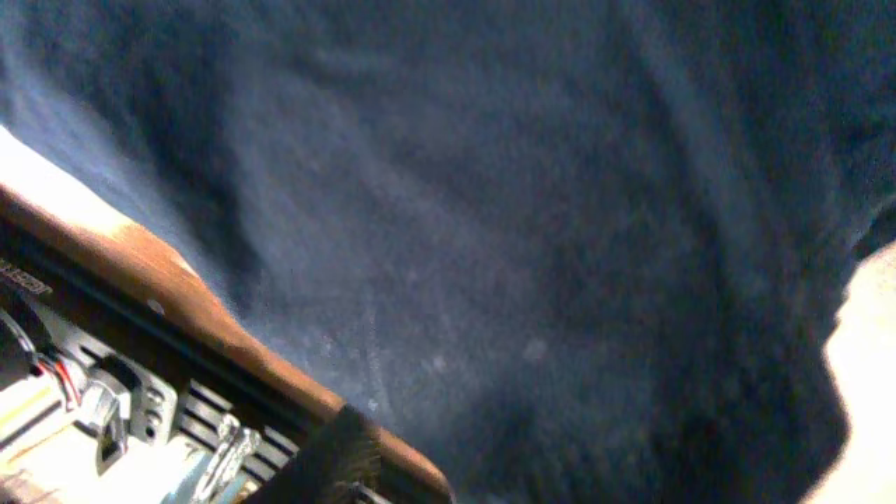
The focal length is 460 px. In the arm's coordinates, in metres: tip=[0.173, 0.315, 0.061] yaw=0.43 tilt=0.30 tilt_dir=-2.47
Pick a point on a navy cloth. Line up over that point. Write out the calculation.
Navy cloth: at (521, 203)
Where the gripper would land: (501, 266)
Offset right in the picture ≈ 0.005 m
Offset up in the picture ≈ 0.022 m
Picture right, in the arm's axes = (cos(yaw), sin(yaw)) = (cos(0.43), sin(0.43)) = (0.909, 0.417)
Picture up, in the arm's axes = (-sin(yaw), cos(yaw)) = (-0.417, 0.909)
Move = offset right · picture right + offset up · picture up = 0.005 · (0.909, 0.417) + 0.022 · (-0.417, 0.909) = (-0.005, 0.022) m
Goal = tip + move = (0.173, 0.315) + (-0.005, 0.022) = (0.168, 0.337) m
Distance to move = √((-0.005)² + 0.022²) = 0.023 m
Already lined up (within 0.02 m)? 0.023 ≥ 0.02, so no
